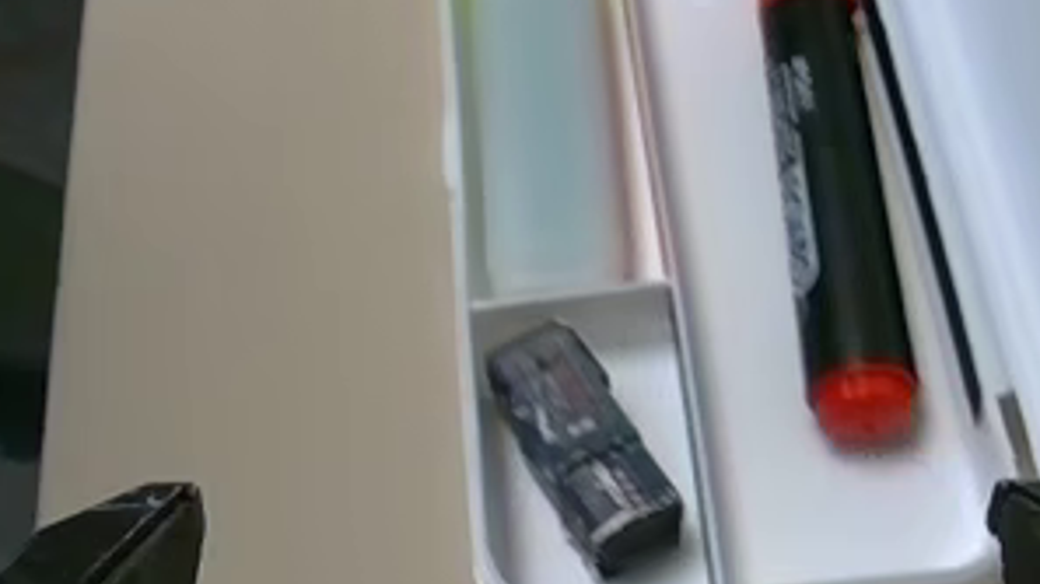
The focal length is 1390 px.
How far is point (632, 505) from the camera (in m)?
0.218
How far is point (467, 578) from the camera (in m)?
0.227
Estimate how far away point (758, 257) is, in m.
0.248
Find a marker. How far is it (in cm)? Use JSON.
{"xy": [856, 347], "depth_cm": 22.1}
